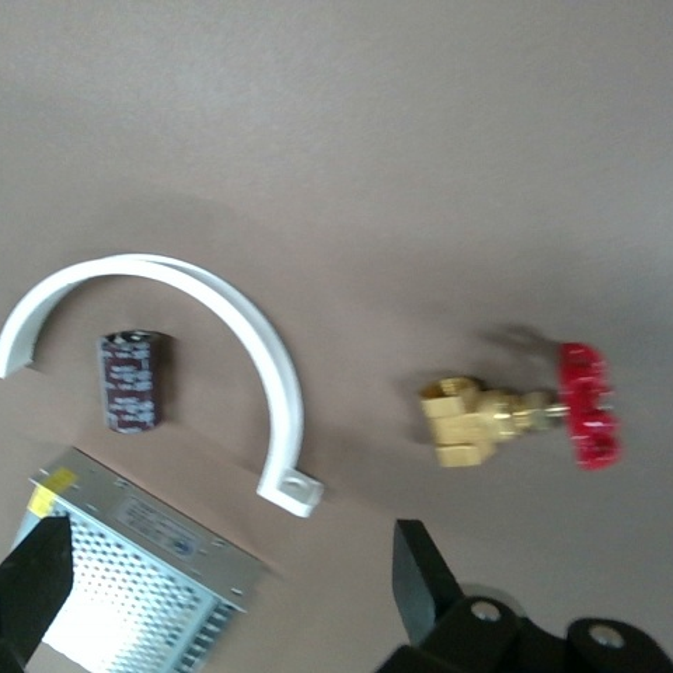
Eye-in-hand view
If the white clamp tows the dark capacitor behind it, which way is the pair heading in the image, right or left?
right
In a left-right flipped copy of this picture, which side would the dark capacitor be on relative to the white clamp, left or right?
right
